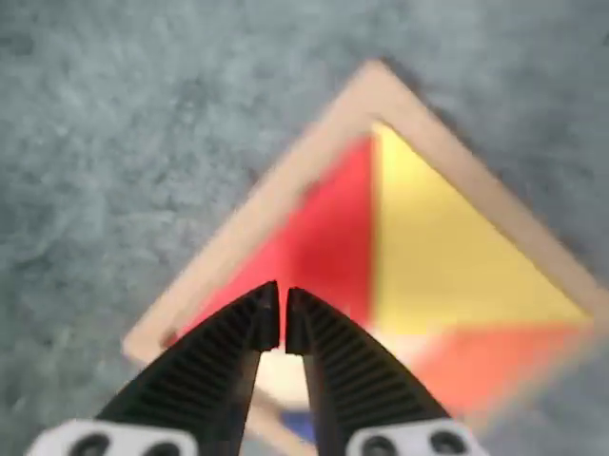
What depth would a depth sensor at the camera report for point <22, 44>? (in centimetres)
about 12 centimeters
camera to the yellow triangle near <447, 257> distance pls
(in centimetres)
about 14 centimeters
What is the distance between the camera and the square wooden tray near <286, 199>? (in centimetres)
about 13 centimeters
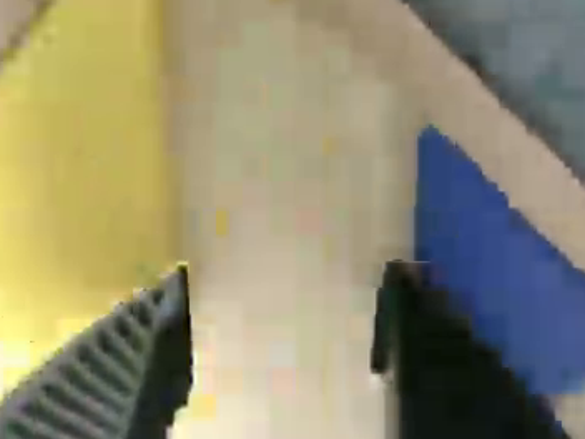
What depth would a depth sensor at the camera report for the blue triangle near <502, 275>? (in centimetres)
about 12 centimeters
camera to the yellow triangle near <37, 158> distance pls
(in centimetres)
about 12 centimeters
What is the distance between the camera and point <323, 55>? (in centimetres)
about 12 centimeters
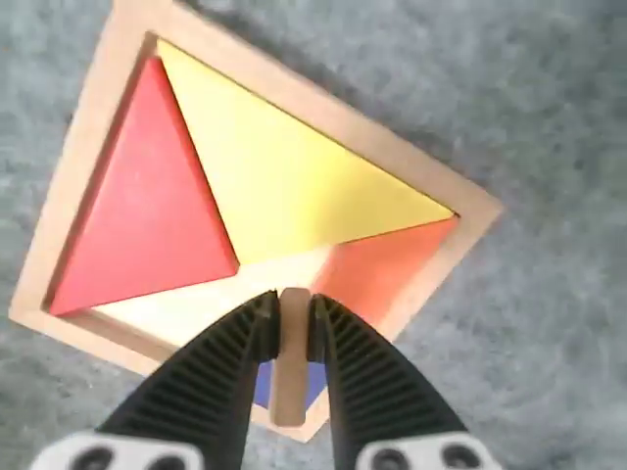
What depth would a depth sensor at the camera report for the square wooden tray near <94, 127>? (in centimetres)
about 13 centimeters
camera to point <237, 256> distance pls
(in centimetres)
about 14 centimeters
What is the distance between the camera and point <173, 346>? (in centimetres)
about 16 centimeters
